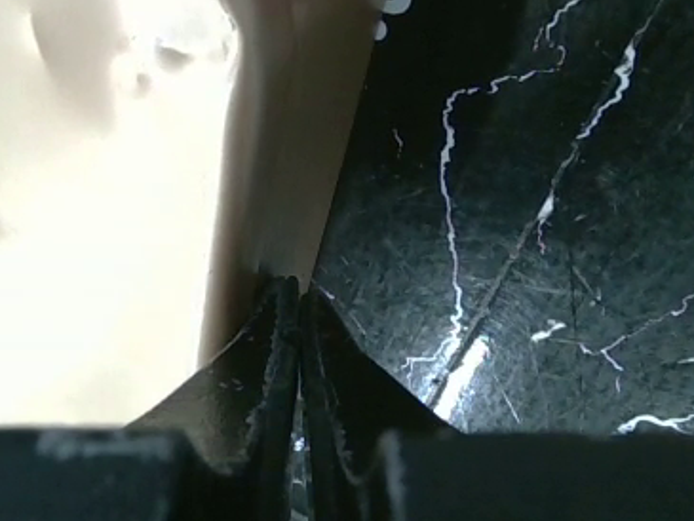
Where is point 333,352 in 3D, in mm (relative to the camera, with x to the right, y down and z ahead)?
(-2, 13, 108)

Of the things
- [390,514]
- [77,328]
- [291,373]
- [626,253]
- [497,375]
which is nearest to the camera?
[390,514]

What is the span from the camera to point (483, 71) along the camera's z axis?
137 millimetres

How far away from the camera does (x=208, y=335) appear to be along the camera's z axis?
116 millimetres

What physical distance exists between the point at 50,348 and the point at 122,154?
0.147 feet

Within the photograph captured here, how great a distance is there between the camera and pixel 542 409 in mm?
175

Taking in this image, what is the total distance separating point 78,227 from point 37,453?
0.285ft

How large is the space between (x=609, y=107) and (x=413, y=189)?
4.2cm

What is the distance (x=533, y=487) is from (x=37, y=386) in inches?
4.80

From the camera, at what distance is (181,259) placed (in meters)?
0.110

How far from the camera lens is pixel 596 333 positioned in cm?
15.9

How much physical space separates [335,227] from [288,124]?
6.0 cm

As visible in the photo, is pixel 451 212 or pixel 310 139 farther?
pixel 451 212

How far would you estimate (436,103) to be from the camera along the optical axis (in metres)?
0.144

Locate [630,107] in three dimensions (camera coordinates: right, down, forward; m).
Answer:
(0.049, -0.027, 0.131)

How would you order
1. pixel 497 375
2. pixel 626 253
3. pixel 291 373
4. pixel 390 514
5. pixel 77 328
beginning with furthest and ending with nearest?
pixel 497 375 → pixel 626 253 → pixel 77 328 → pixel 291 373 → pixel 390 514

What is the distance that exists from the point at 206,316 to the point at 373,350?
0.254 ft

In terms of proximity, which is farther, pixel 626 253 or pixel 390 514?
pixel 626 253

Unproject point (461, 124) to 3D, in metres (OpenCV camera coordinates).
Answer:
(0.022, -0.026, 0.144)

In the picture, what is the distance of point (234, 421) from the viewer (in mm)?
84

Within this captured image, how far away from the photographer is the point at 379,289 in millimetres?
174

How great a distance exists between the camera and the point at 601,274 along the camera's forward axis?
151 mm
